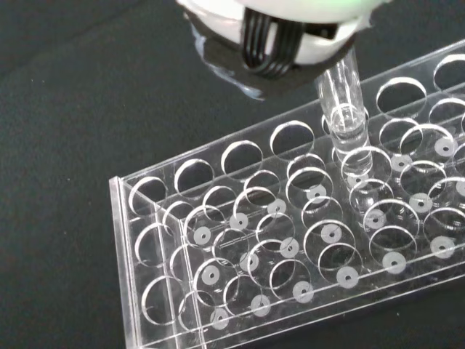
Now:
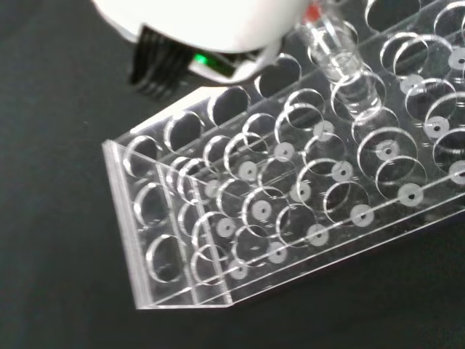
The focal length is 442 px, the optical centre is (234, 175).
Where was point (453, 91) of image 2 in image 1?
[443, 174]
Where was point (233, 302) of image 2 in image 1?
out of view
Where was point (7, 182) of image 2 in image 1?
out of view
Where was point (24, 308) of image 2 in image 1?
out of view
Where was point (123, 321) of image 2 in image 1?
out of view
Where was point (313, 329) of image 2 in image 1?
out of view
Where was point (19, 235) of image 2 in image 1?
out of view
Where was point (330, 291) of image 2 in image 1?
out of view
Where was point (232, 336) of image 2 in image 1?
out of view
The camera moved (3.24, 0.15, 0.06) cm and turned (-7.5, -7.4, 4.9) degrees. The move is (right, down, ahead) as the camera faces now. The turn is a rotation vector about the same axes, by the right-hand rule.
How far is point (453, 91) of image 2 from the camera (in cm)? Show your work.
Same point in image 1: (443, 174)
Lens distortion: small
Corrected for the turn = (443, 174) rotated by (7.5, 7.4, -4.9) degrees = (517, 91)
Disparity in x = 517 − 453 = 64 px
Pixels from centre = 517 − 234 = 283 px
Depth = (focal length × move right − pixels from centre × move ahead) / disparity = (442 × 3.24 − 283 × 0.06) / 64 = (1432.08 − 16.98) / 64 = 1415.1 / 64 = 22.1 cm
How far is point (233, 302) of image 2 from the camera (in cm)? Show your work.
Same point in image 1: out of view, so can't triangulate
Depth ≈ 24.0 cm
